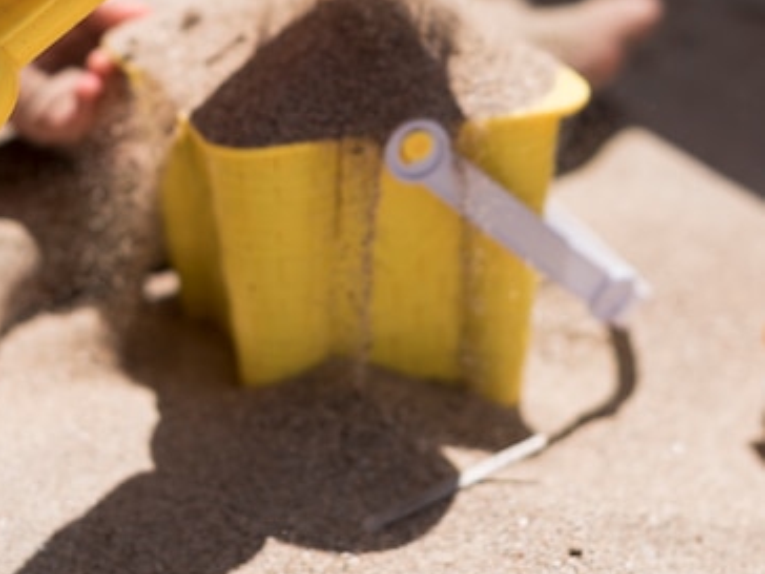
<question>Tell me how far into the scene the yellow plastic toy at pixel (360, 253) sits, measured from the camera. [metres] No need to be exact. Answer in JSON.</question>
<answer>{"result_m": 0.87}</answer>
